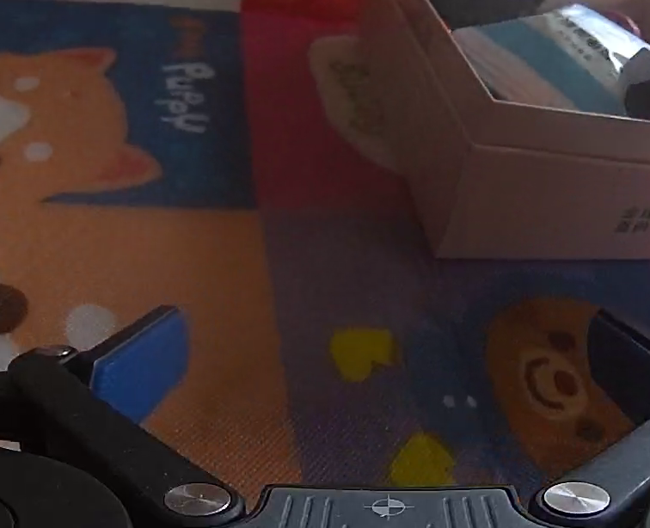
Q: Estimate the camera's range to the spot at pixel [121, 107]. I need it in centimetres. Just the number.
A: 28.2
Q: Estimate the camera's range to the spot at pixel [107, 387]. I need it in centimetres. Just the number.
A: 10.8
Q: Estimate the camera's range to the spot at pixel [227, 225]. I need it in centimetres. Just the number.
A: 23.8
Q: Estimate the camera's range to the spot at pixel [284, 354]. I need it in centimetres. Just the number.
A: 19.9
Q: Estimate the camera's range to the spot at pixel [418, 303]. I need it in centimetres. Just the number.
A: 22.4
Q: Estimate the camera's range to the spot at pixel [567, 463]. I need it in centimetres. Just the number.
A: 18.3
